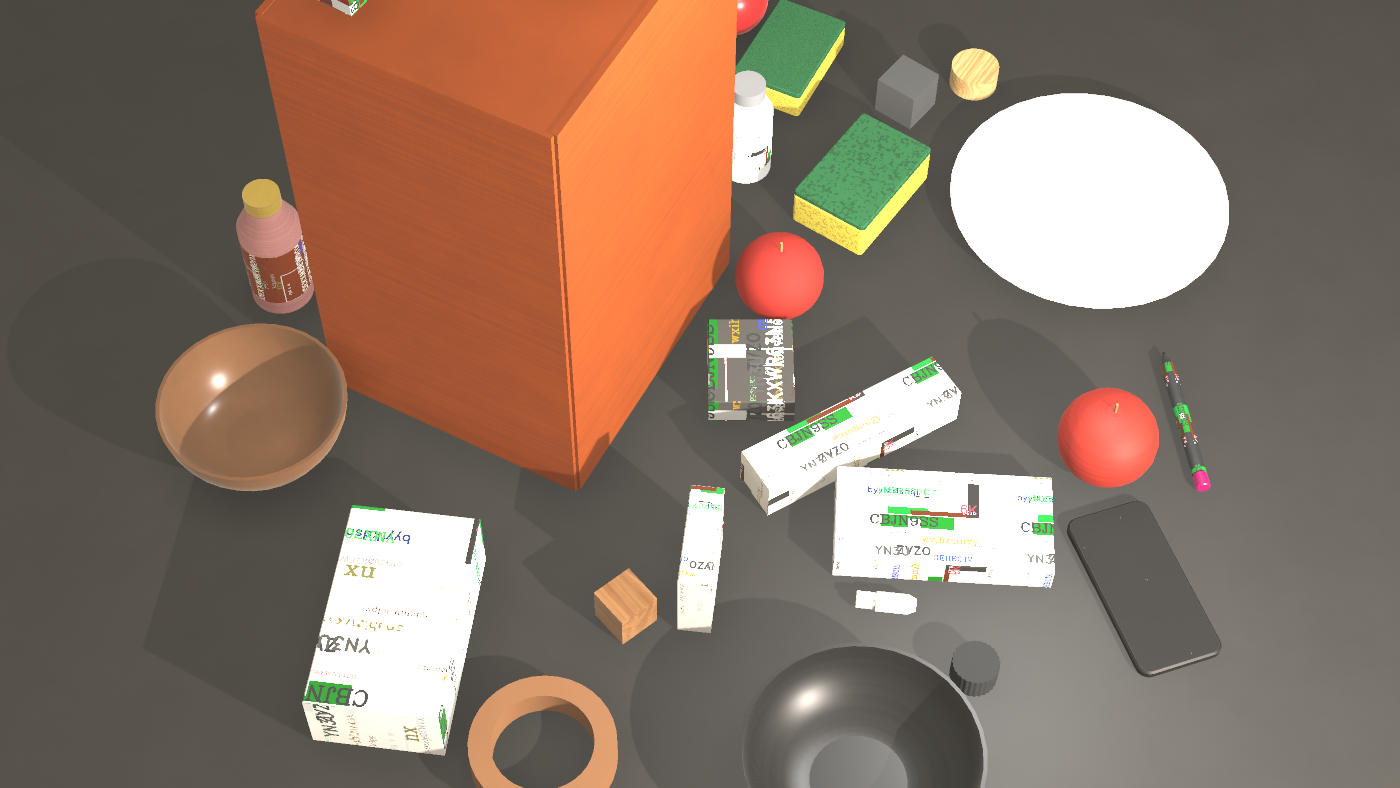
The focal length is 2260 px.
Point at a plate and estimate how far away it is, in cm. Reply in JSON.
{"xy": [1089, 200], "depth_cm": 196.9}
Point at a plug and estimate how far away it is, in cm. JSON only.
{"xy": [886, 602], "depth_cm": 172.9}
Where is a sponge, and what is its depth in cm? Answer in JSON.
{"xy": [793, 53], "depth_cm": 202.9}
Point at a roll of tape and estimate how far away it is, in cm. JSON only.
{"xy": [543, 699], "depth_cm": 167.4}
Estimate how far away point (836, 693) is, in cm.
168.2
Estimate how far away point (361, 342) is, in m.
1.783
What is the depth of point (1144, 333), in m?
1.893
